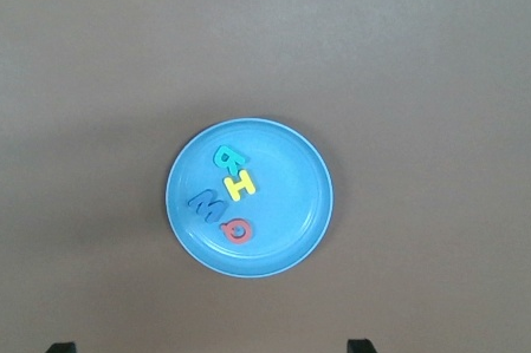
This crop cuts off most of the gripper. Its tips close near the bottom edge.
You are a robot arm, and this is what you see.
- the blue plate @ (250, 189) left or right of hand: Right.
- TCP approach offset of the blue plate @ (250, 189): 39.3 centimetres.
